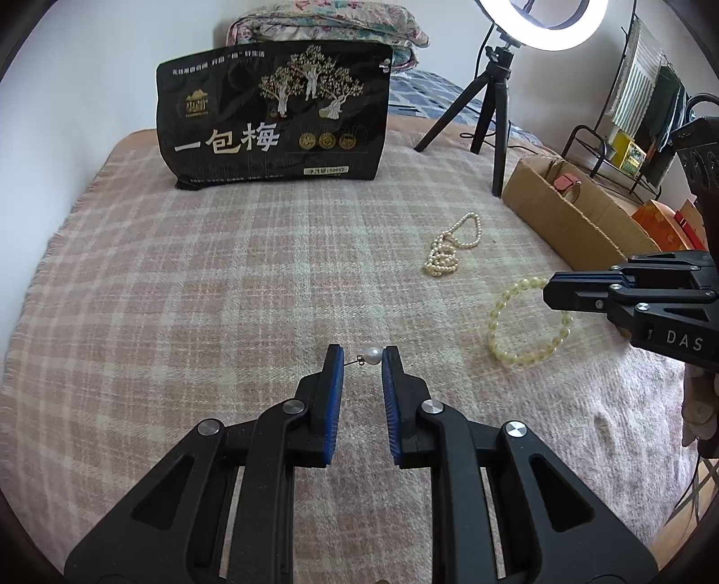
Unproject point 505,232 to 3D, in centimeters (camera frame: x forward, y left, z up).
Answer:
(26.6, -15.6, 5.5)

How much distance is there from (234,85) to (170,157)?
0.101 m

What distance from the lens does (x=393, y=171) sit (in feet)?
1.017

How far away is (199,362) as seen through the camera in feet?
0.483

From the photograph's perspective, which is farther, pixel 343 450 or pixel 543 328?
pixel 543 328

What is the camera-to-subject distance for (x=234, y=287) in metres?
0.185

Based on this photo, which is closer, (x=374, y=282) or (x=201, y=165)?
(x=374, y=282)

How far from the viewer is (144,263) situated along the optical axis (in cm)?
18.4

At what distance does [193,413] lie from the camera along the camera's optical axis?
0.419 feet

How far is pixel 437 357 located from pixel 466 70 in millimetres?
1796

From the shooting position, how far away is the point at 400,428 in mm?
74

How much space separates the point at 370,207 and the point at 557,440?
0.844ft

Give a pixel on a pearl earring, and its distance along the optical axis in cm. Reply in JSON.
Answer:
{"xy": [371, 356], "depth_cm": 13.6}

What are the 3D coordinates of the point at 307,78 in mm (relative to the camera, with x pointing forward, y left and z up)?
(203, 49, 190)

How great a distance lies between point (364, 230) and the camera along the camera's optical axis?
23.7 cm

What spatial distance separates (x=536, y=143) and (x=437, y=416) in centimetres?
84.5

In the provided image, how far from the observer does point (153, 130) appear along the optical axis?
1.113ft

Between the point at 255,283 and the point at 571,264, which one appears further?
the point at 571,264
